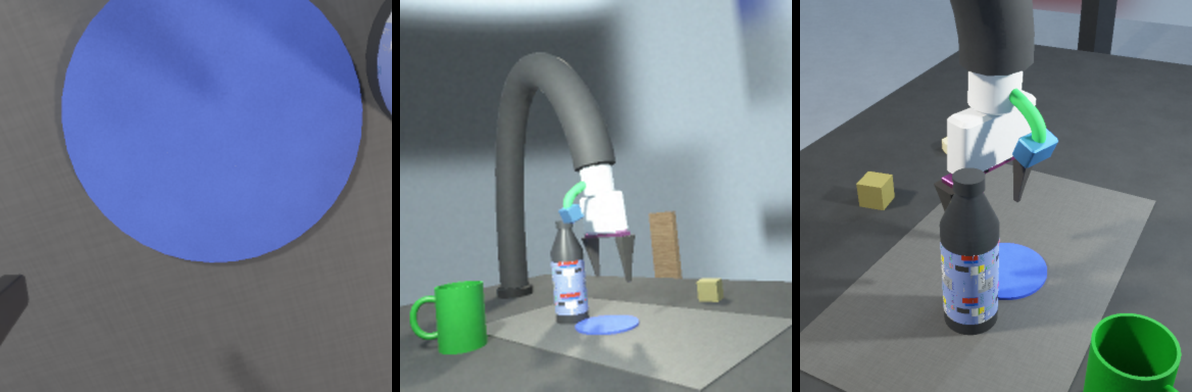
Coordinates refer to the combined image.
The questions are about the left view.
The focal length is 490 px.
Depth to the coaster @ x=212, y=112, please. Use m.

0.16 metres

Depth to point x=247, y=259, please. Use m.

0.19 metres

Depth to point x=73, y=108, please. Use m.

0.17 metres

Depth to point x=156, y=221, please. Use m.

0.18 metres

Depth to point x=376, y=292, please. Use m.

0.19 metres

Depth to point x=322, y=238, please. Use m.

0.18 metres

